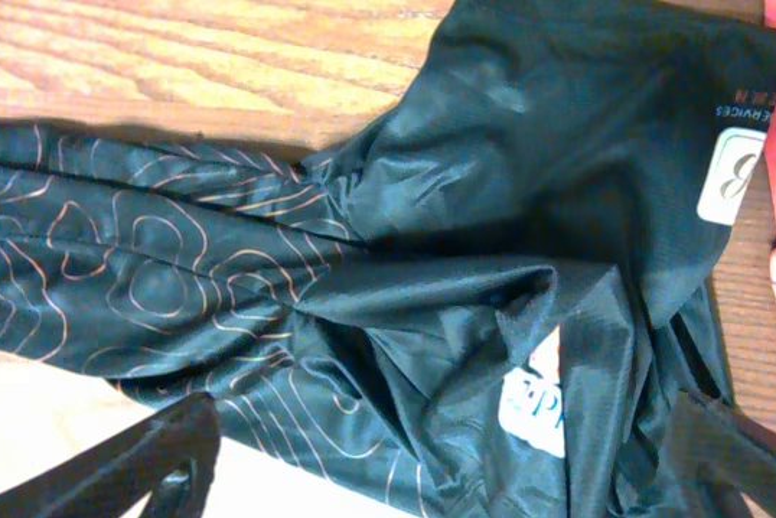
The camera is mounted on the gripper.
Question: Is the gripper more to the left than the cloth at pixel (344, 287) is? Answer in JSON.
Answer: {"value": false}

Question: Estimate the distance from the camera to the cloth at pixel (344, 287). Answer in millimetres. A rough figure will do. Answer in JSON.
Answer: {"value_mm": 233}

